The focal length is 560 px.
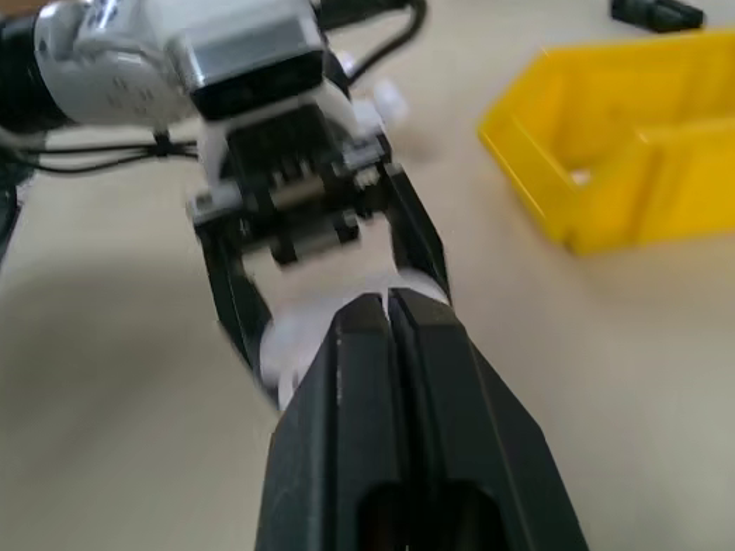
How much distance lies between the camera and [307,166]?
0.189 metres

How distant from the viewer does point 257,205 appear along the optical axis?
183 millimetres

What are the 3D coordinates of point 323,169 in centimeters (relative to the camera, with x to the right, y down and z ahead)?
(-1.5, -3.6, 18.9)

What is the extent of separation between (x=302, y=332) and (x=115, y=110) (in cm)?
17.7

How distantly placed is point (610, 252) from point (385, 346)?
0.280m

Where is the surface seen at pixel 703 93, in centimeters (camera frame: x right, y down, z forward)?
(23.6, -12.8, 38.7)

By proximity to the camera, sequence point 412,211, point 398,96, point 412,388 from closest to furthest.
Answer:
point 412,388
point 412,211
point 398,96

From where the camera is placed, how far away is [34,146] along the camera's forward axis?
0.967 ft

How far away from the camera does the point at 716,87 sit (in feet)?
1.261

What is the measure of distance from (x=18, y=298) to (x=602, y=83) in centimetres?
38.5

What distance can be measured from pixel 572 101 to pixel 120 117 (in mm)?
279

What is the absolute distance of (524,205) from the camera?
1.141ft

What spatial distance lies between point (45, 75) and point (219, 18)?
0.143 metres

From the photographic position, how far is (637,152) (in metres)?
0.268

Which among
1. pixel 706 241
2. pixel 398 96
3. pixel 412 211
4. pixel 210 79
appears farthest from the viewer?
pixel 398 96

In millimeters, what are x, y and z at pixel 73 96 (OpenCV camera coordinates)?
(-137, -83, 251)

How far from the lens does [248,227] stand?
0.626ft

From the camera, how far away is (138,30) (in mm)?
231

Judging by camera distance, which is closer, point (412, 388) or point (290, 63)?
point (412, 388)

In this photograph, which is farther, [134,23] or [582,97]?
[582,97]

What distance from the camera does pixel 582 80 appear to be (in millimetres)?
360

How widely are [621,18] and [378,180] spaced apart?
0.547 meters
